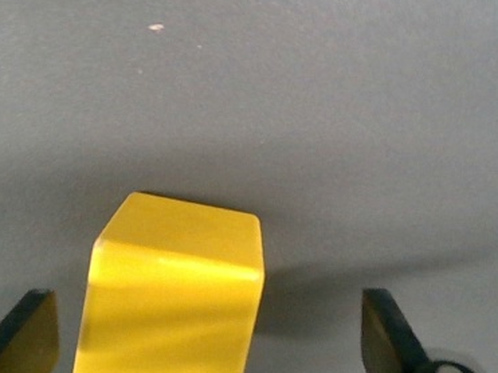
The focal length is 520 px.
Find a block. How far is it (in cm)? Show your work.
Location: (172, 303)
Edge pixels: (86, 289), (256, 319)
Size in pixels = √((256 - 86)² + (319 - 289)²) = 173 px
Actual size ≈ 4.7 cm
Distance = focal length × actual size / size in pixels = 520 × 4.7 / 173 = 14.1 cm
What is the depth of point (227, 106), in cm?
18.6
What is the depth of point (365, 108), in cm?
18.6
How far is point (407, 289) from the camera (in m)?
0.196
